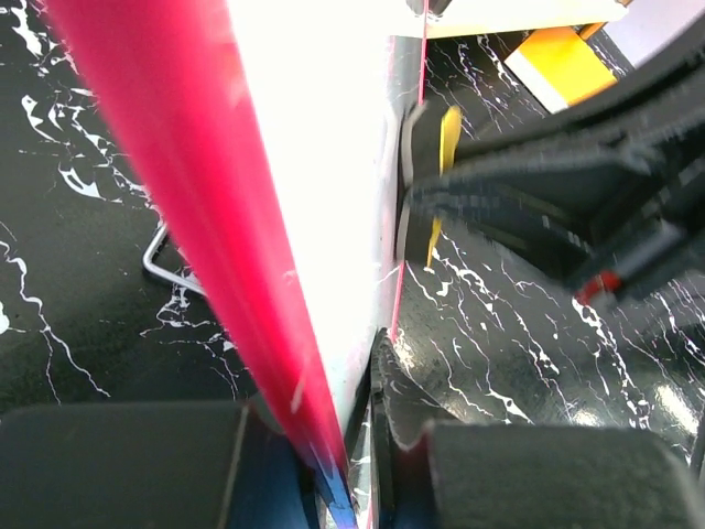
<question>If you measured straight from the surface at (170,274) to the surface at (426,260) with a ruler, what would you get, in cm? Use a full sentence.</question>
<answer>The distance separating the surface at (170,274) and the surface at (426,260) is roughly 15.4 cm.</answer>
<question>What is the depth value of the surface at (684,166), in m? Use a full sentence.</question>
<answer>The surface at (684,166) has a depth from the camera of 0.136 m.</answer>
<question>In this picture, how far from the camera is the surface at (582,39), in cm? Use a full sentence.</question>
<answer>The surface at (582,39) is at a depth of 62.0 cm.</answer>
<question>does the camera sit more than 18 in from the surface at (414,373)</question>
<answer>No</answer>
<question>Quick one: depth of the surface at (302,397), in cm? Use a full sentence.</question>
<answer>Seen from the camera, the surface at (302,397) lies at a depth of 6.0 cm.</answer>
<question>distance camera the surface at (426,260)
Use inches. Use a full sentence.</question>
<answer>In this image, the depth of the surface at (426,260) is roughly 8.1 in.</answer>
